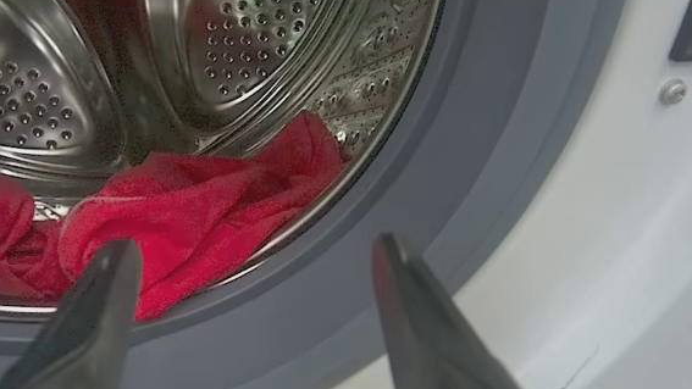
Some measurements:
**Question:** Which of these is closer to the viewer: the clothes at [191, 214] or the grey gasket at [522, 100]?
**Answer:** Pretty sure it's the grey gasket.

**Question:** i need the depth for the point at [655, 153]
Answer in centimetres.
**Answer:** 22.4 centimetres or so.

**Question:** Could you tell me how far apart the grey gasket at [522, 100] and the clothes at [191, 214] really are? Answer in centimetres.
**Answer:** Straight line: 14.5 centimetres.

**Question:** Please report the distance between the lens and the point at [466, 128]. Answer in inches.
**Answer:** Its depth is about 8.6 inches.

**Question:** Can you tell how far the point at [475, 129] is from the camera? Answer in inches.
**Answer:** Estimated at 8.4 inches.

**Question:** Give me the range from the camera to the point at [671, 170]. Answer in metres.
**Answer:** 0.232 metres.

